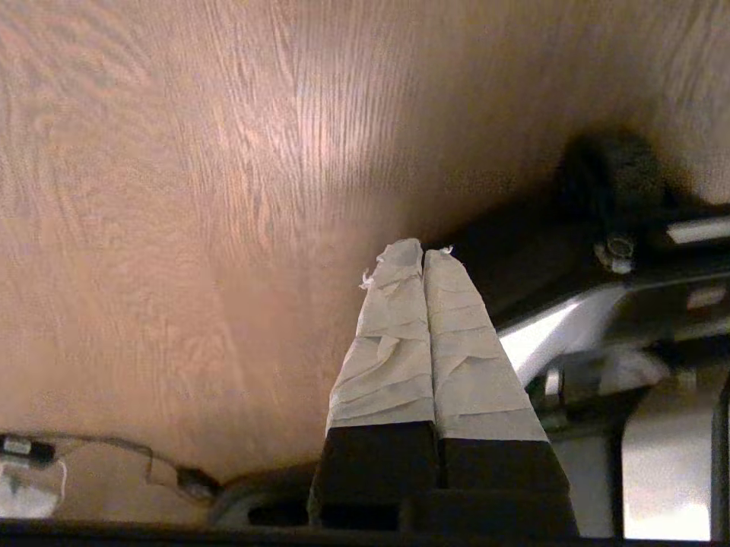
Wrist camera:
In this image, the depth of the spot at pixel (3,181) is roughly 51cm.
The distance between the lens and the spot at pixel (458,144) is 56cm.
Ranking the spot at pixel (310,309) and the spot at pixel (185,194) by depth, the farther comes out as the spot at pixel (310,309).
